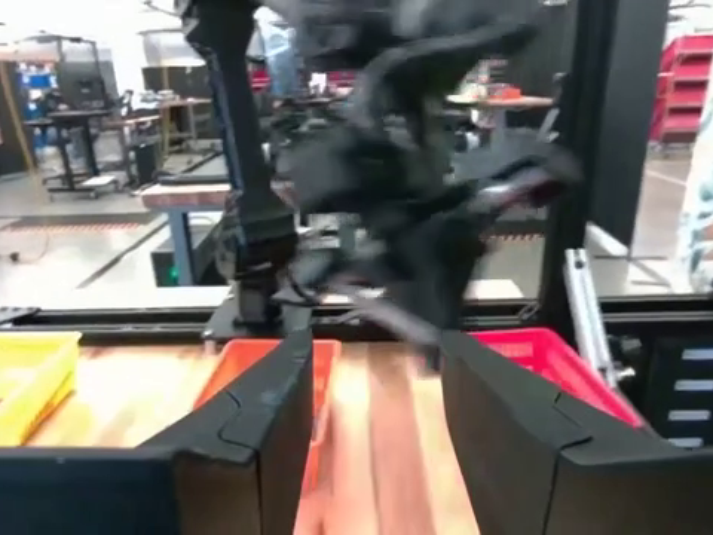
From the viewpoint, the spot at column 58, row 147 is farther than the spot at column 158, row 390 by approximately 4.5m.
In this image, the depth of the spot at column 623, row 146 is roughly 3.0m.
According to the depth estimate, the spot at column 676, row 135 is 4.7m from the camera.
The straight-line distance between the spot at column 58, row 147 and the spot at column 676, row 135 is 6.2m.
